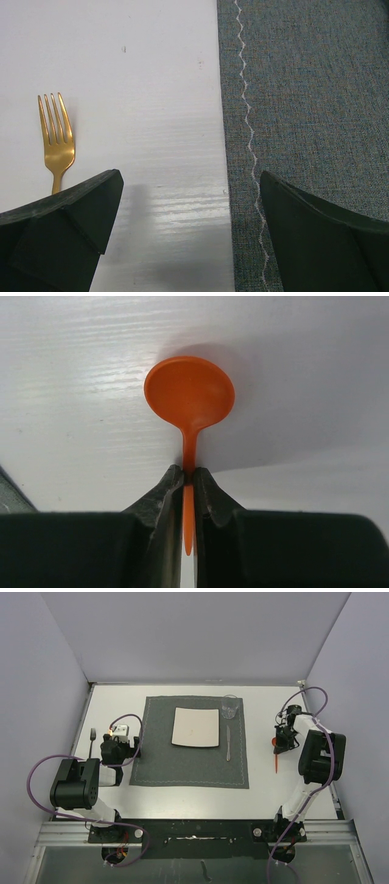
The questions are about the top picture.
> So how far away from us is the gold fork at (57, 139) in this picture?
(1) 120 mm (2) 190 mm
(2)
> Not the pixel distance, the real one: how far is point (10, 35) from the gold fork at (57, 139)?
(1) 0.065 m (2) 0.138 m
(2)
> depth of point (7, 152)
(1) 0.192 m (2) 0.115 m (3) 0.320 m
(1)
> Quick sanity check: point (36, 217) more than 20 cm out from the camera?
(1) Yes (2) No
(2)
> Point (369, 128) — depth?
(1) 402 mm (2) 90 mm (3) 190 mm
(3)
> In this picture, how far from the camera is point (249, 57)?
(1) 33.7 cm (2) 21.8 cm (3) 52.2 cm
(2)
